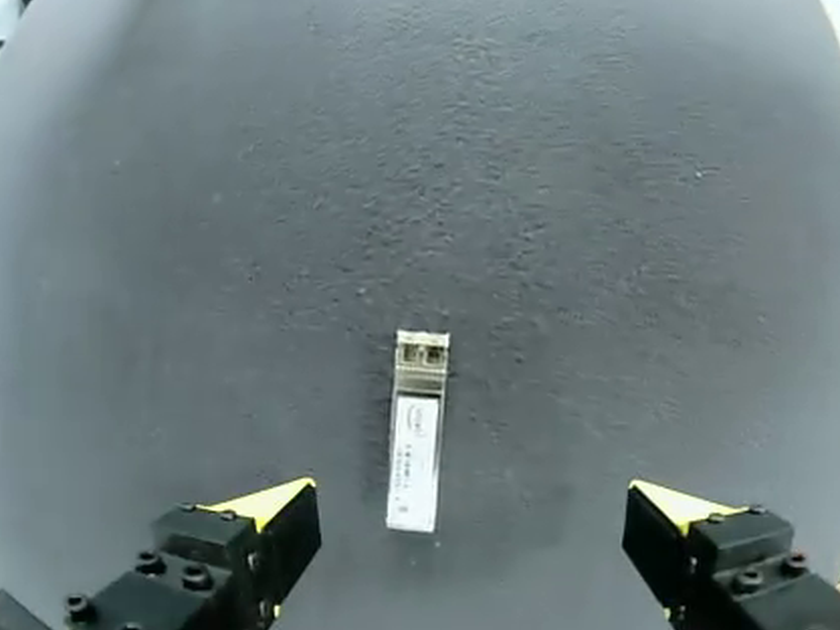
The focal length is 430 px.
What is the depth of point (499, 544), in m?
0.11
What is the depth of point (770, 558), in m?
0.06
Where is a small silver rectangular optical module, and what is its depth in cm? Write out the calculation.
Location: (421, 368)
Opposite edges: (390, 430), (440, 433)
Span in pixels = √((440 − 390)² + (433 − 430)²) = 50 px
Actual span ≈ 1.3 cm
Depth = focal length × actual span / span in pixels = 430 × 1.3 / 50 = 11.2 cm
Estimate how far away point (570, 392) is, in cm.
11.7
